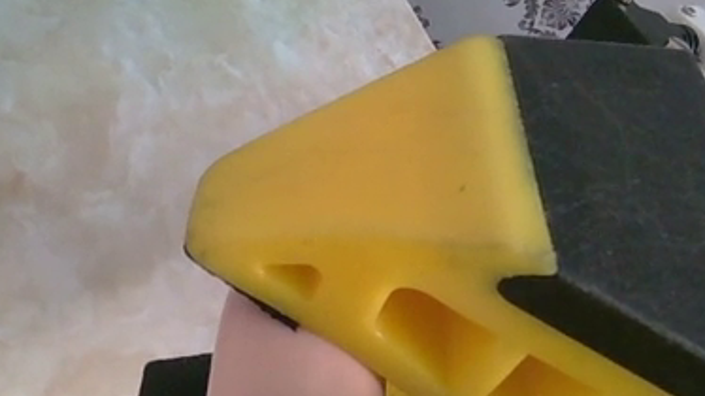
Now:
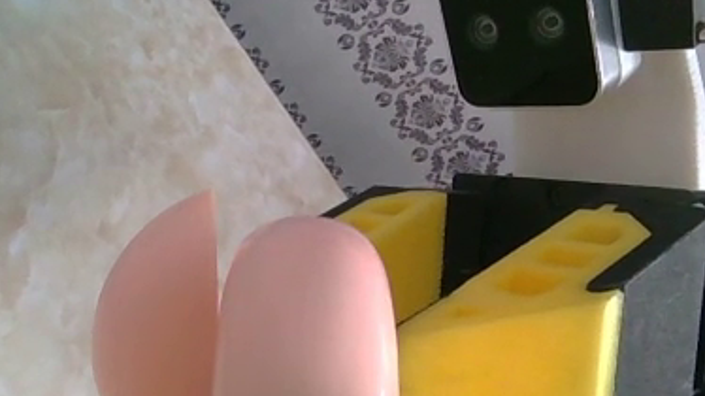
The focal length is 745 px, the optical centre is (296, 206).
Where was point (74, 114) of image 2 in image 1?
hidden
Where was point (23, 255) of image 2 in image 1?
hidden
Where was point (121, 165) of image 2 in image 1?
hidden
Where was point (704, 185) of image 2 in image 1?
out of view
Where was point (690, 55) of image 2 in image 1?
out of view
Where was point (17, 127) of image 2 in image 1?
hidden
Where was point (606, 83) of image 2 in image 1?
out of view
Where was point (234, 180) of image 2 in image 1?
hidden
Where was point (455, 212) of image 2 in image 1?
moved
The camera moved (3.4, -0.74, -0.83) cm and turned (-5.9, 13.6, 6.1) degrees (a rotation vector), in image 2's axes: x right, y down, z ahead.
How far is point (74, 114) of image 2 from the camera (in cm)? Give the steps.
In image 1: hidden, so can't triangulate
Depth ≈ 39.0 cm
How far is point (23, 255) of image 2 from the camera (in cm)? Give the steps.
In image 1: hidden, so can't triangulate
Depth ≈ 32.3 cm
